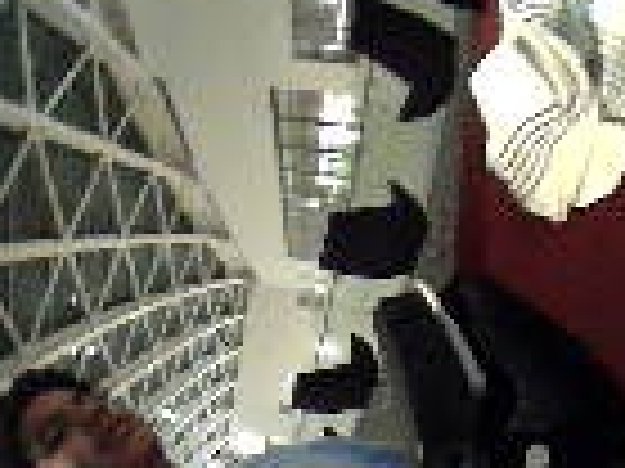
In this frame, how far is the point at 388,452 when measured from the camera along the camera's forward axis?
39.9 cm

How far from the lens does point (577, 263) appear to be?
0.255m

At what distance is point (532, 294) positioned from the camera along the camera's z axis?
1.037 ft

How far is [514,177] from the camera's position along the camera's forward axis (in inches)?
12.60
